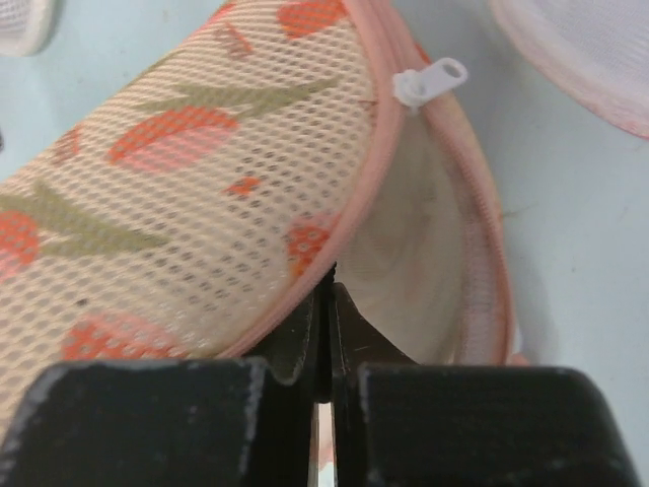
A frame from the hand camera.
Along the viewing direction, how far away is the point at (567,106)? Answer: 13.2 centimetres.
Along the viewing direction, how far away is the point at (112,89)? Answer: 26.5 centimetres.
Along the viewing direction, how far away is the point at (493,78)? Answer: 14.2 centimetres.
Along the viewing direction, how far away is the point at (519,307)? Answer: 15.8 centimetres.
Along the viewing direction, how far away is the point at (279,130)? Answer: 9.3 centimetres.
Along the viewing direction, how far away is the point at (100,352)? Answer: 7.4 centimetres.
